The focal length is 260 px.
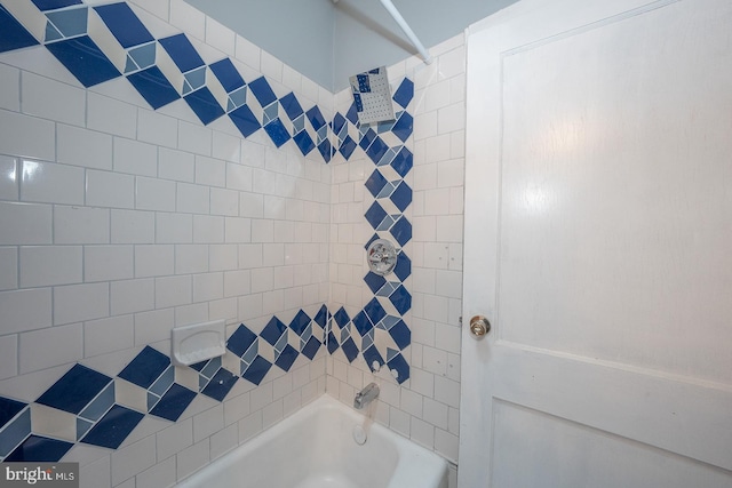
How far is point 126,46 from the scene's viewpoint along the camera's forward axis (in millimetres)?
762

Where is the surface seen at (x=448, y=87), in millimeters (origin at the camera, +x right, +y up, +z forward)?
(321, 606, 1020)

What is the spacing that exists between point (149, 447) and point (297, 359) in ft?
1.89

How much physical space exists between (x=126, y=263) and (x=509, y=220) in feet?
3.86

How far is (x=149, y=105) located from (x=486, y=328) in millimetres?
1280

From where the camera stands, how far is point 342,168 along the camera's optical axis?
4.43 ft

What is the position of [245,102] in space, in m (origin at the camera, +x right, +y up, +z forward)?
(-0.48, 0.56, 1.04)

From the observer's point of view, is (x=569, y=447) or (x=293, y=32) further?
(x=293, y=32)

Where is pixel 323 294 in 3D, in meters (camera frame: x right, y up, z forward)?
(-0.23, -0.27, 1.40)

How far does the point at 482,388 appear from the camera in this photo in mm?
901

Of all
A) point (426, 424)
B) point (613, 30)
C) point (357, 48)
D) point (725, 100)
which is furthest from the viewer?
point (357, 48)

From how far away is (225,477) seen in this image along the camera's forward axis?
98 centimetres

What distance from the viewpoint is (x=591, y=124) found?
0.73 meters

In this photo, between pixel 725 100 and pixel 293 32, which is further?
pixel 293 32

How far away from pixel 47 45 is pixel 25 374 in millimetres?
813

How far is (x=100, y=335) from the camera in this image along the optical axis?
74 centimetres

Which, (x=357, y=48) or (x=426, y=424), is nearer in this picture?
(x=426, y=424)

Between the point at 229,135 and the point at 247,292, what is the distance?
0.61 m

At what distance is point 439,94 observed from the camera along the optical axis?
104 centimetres

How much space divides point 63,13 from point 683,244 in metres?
1.64

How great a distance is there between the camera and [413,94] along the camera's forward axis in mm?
1109

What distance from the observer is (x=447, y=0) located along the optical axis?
1.03 m

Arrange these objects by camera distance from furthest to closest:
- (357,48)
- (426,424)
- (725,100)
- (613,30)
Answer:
(357,48)
(426,424)
(613,30)
(725,100)
